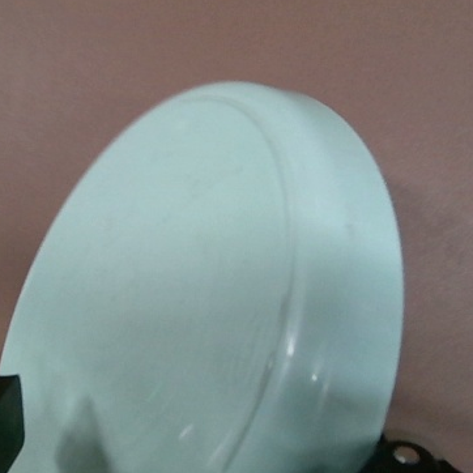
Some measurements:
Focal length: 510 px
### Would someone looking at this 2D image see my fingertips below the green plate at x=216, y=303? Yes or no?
yes

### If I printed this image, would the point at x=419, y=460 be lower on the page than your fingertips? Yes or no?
yes

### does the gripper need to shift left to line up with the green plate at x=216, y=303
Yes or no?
no

